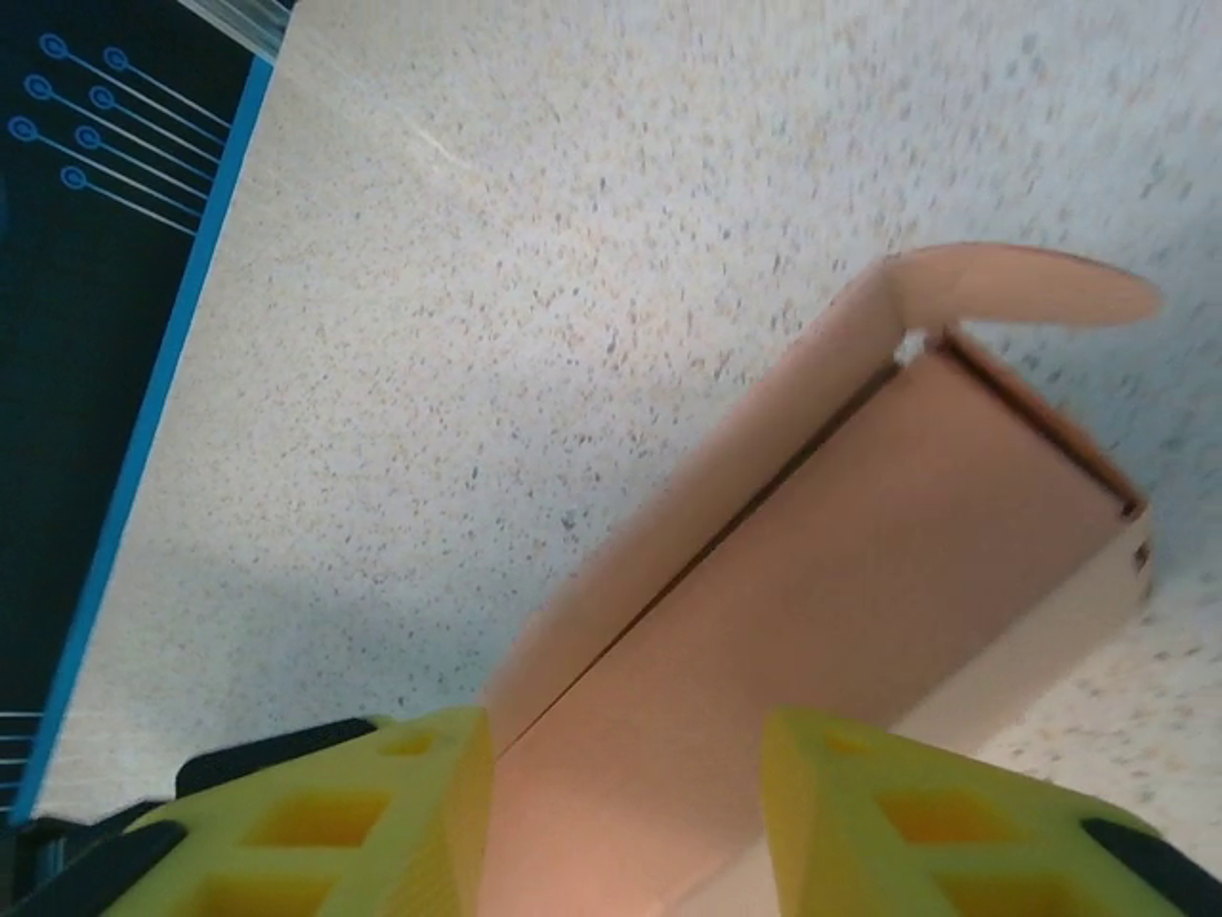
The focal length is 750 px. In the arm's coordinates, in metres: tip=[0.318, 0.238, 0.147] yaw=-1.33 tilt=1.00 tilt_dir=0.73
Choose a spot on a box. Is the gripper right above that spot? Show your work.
Box: pixel (898, 543)
Where the gripper would land: (935, 751)
Gap right in the picture: about 0.025 m (as if seen from straight overhead; perspective puts the point's pixel left of the landing spot)
Gap up in the picture: about 0.031 m
Picture right, in the arm's axes = (cos(yaw), sin(yaw)) = (cos(-1.33), sin(-1.33)) = (0.238, -0.971)
Picture up, in the arm's axes = (-sin(yaw), cos(yaw)) = (0.971, 0.238)
Move = gap right * picture right + gap up * picture up = 0.025 * (0.238, -0.971) + 0.031 * (0.971, 0.238) = (0.036, -0.017) m
Target = tip + move = (0.318, 0.238) + (0.036, -0.017) = (0.354, 0.221) m
Length of the move = sqrt(0.036^2 + (-0.017)^2) = 0.040 m
Lined up (within 0.02 m)? 0.040 >= 0.02, so no
